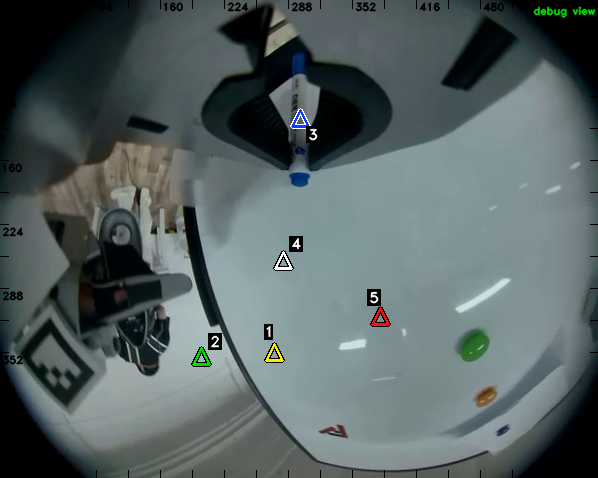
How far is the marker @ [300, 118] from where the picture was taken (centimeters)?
Roughly 10.2 cm
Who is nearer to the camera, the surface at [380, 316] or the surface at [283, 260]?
The surface at [380, 316]
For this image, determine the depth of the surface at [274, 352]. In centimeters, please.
Roughly 16.5 cm
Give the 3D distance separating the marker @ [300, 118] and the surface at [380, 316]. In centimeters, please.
Roughly 18.9 cm
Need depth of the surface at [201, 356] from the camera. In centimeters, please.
Roughly 138.4 cm
